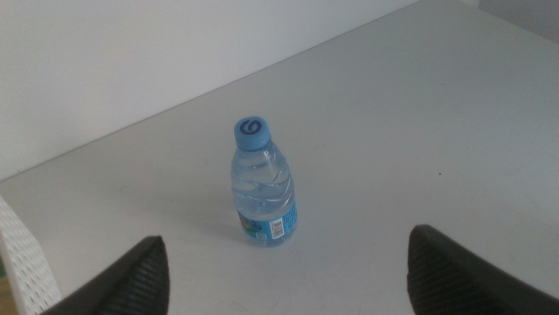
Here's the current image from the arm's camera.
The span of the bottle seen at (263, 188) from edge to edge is 6 cm.
